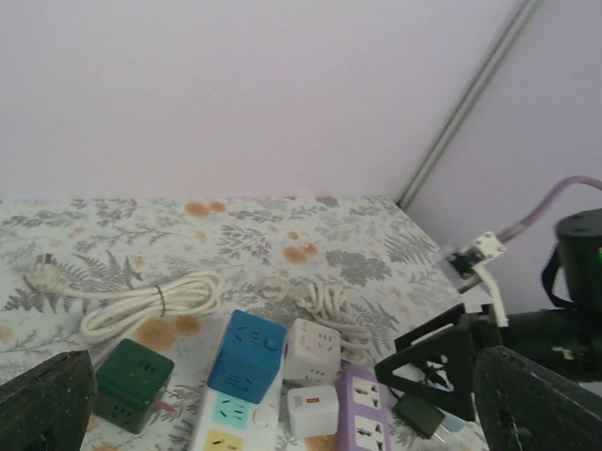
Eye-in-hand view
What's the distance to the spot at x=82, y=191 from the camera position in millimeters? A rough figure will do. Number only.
586

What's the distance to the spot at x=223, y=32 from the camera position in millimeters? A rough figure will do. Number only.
537

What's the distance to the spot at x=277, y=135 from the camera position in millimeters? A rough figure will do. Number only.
707

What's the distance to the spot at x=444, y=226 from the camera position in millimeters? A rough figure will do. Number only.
946

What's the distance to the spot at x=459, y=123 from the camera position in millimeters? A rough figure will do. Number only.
899

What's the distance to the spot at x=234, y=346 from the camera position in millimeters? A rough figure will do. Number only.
383

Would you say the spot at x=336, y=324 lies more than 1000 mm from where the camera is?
no

